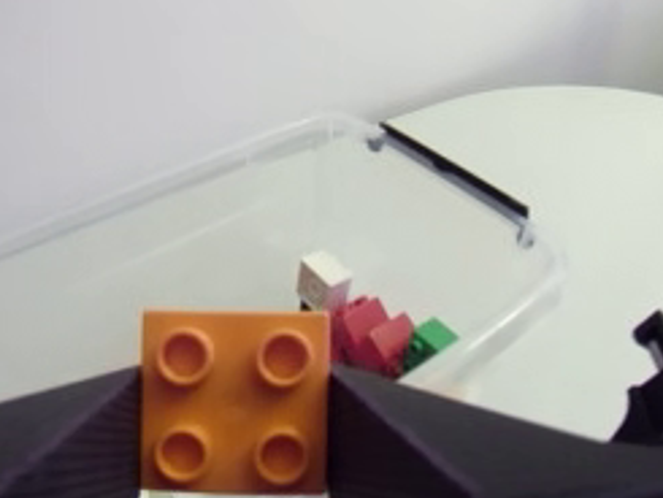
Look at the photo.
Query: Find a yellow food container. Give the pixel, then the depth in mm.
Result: I can't spot any yellow food container.
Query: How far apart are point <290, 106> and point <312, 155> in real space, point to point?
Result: Around 302 millimetres
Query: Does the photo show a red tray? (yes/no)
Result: No
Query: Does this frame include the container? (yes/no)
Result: Yes
